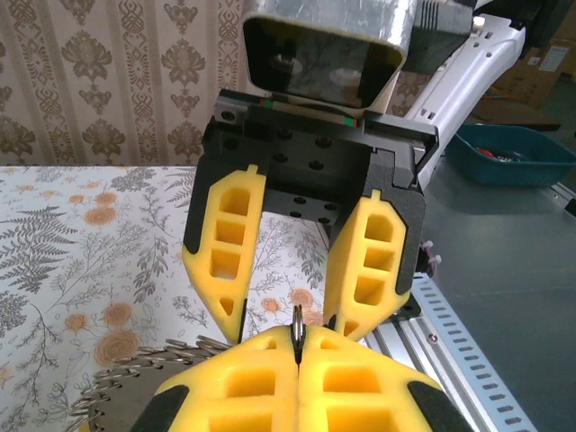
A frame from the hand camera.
the teal bin at (513,153) camera distance: 81.8 centimetres.
the point at (324,16) camera distance: 8.2 centimetres.
the point at (339,269) camera distance: 13.9 centimetres.
the point at (21,245) camera distance: 42.4 centimetres.
the point at (94,290) camera distance: 38.8 centimetres.
the point at (125,236) camera distance: 46.1 centimetres.
dist the point at (21,245) to the teal bin at (513,153): 95.9 centimetres.
